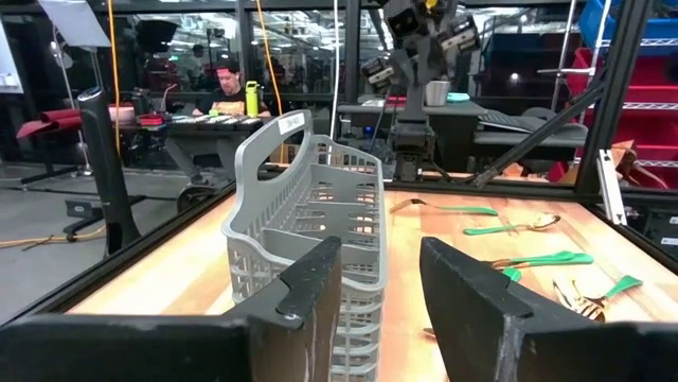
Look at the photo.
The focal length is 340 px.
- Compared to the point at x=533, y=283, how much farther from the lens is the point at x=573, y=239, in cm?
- About 11.7 cm further away.
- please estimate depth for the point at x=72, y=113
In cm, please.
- 227.5 cm or so.
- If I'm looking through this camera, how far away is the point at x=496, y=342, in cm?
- Approximately 6.1 cm.
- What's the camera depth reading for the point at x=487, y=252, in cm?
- It's roughly 48.7 cm from the lens.
